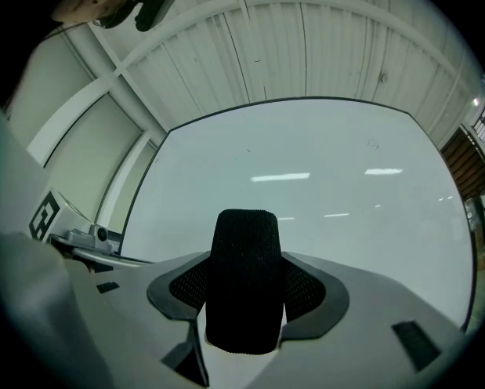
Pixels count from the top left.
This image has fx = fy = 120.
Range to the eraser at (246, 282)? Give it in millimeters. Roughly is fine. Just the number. 75
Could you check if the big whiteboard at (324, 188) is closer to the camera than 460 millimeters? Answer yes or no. Yes
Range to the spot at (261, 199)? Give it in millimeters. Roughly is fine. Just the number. 215
